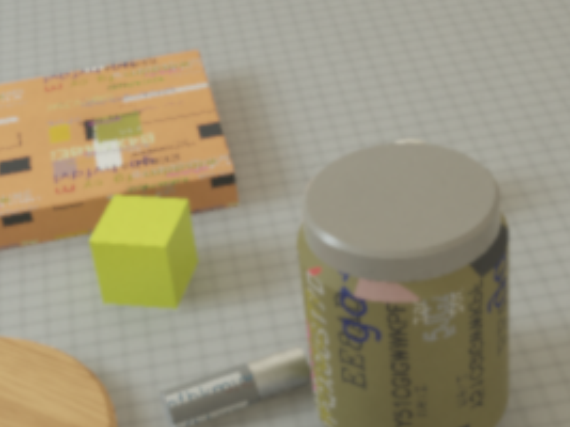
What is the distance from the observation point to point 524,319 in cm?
65.0

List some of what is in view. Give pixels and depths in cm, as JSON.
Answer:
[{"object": "battery", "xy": [235, 387], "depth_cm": 60.8}, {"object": "box", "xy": [52, 156], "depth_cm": 76.3}]

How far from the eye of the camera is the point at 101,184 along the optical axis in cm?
73.6

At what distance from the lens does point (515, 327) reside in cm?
64.6

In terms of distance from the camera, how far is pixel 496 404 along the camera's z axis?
0.580 m

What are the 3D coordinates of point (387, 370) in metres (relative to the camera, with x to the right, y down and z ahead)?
(0.040, 0.061, 0.547)

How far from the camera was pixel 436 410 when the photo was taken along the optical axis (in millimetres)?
559

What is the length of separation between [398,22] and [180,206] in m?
0.270

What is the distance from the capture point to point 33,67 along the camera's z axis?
895 mm

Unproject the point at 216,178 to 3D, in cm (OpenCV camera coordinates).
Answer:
(-3.5, -1.8, 73.4)

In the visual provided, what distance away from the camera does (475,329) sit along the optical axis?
1.787 ft

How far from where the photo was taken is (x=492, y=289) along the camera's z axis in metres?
0.542
